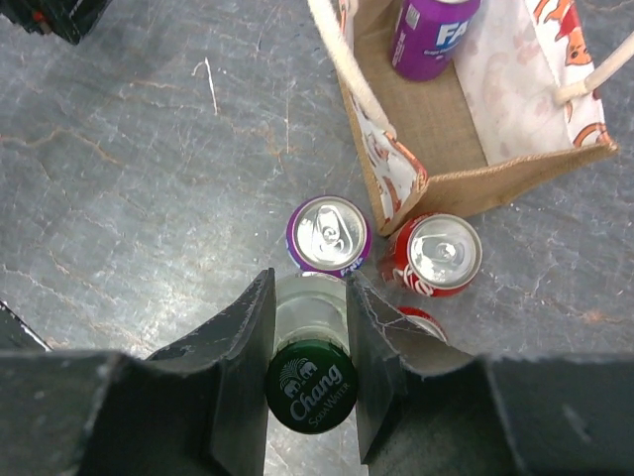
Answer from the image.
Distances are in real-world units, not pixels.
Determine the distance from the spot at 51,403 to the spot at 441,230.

~27.4 cm

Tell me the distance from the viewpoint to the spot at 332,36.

~18.3 cm

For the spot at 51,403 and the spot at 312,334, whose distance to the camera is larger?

The spot at 312,334

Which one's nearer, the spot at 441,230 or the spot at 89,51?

The spot at 441,230

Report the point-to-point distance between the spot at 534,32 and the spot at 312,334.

~30.6 cm

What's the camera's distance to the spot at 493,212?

~39.8 cm

